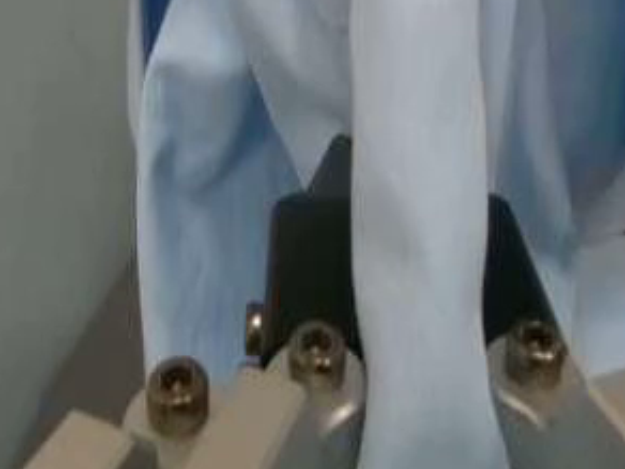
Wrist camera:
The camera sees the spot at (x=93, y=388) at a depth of 27.4 inches.
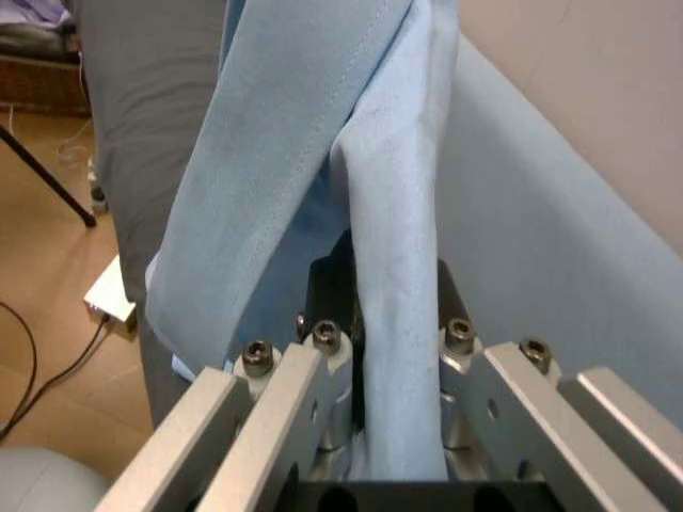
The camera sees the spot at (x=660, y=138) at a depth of 21.0 inches.
